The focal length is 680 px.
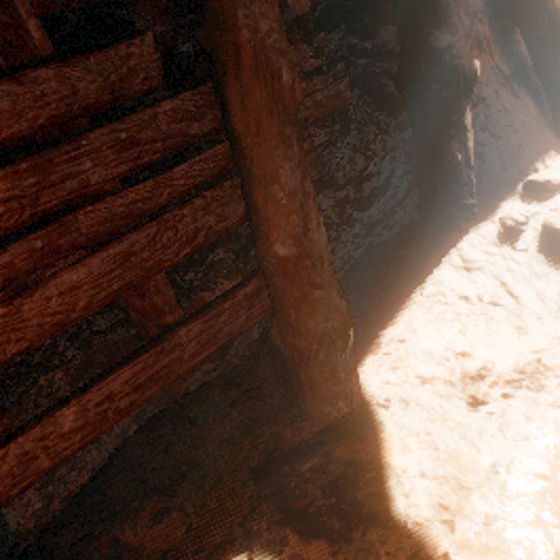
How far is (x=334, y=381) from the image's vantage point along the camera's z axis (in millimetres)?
3691

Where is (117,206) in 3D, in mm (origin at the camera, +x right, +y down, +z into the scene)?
(-697, -319, 2794)

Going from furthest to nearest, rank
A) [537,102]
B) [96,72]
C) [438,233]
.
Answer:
[537,102], [438,233], [96,72]

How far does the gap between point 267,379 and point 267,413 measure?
0.29 meters

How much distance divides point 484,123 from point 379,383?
2.47 meters

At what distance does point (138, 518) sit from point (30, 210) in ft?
6.21

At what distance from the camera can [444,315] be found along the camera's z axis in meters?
4.51

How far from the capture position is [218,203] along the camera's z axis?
10.5 feet

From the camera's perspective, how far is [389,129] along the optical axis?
488 cm

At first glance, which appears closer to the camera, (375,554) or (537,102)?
(375,554)

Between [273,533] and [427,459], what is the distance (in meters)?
0.80

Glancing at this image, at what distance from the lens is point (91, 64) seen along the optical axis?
2533 millimetres

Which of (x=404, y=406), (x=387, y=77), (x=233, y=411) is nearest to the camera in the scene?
(x=404, y=406)

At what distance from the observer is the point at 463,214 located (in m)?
4.99

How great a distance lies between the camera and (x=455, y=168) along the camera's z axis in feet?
15.4

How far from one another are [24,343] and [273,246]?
1197mm

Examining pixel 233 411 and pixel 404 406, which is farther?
pixel 233 411

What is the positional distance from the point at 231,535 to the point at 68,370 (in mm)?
1260

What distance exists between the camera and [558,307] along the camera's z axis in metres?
4.42

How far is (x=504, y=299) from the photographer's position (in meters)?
4.59

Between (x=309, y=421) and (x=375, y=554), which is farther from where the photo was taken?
(x=309, y=421)

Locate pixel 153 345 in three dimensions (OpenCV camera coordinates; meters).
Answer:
(-0.59, 0.29, 3.09)

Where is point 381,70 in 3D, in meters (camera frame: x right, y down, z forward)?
(0.69, -1.47, 4.66)
